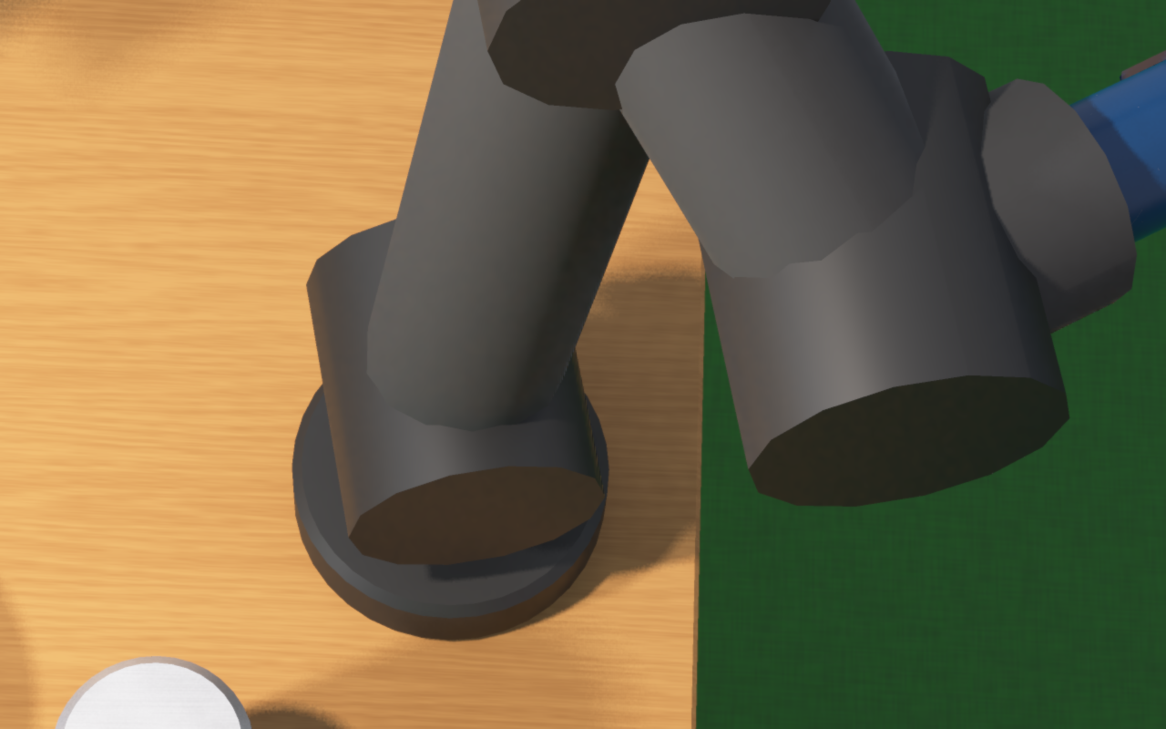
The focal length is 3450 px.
From the camera, how far is point 428,555 in cm? Reply in plain English. Somewhere near 132 centimetres.
distance from camera to point 1048,290 in cm? Reply in plain English. It's about 102 centimetres away.
Compared with point 728,412, is point 306,480 closer to the camera? Answer yes or no. Yes
From where the camera is, is point 1145,286 the more distant one compared to point 190,679? Answer yes or no. Yes
Any idea how far point 443,301 is from point 728,412 in cm? Reply in plain English. The distance is about 119 centimetres.
Less than 200 centimetres from the camera: is that where point 443,301 is? Answer yes or no. Yes
